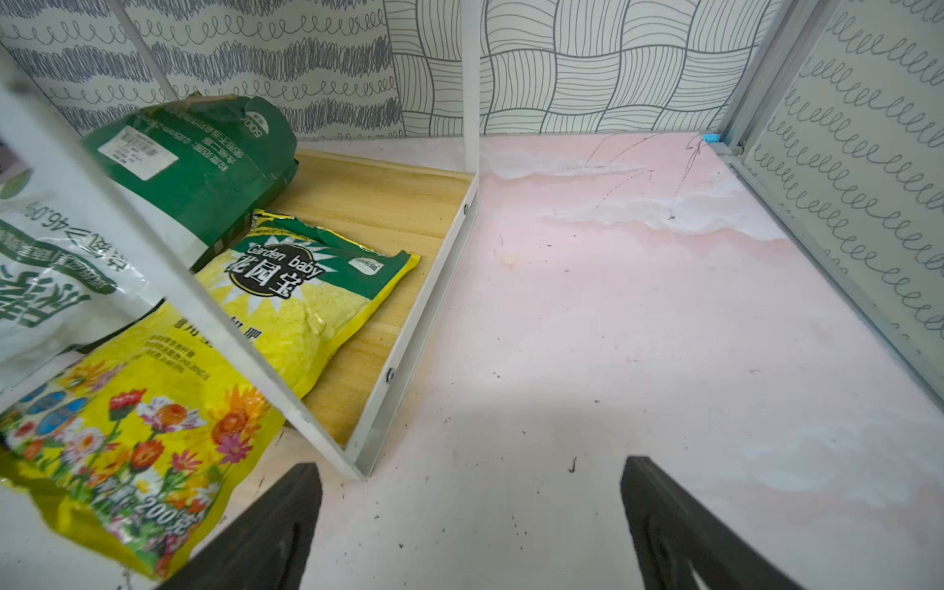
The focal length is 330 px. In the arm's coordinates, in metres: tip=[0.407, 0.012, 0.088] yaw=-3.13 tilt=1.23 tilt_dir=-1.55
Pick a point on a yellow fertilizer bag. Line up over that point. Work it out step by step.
Yellow fertilizer bag: at (132, 443)
Going straight down, the gripper lands at: (472, 530)
Error right in the picture ≈ -0.110 m
Error up in the picture ≈ 0.009 m
Picture right, in the arm's axes = (cos(yaw), sin(yaw)) = (cos(-3.13), sin(-3.13)) = (-1.000, -0.012)
Picture up, in the arm's axes = (-sin(yaw), cos(yaw)) = (0.012, -1.000)
Move = error right * picture right + error up * picture up = -0.110 * (-1.000, -0.012) + 0.009 * (0.012, -1.000) = (0.110, -0.008) m
New position = tip + move = (0.407, 0.012) + (0.110, -0.008) = (0.517, 0.004) m
Distance to move = sqrt(0.110^2 + (-0.008)^2) = 0.110 m
Already lined up (within 0.02 m)? 0.110 >= 0.02, so no
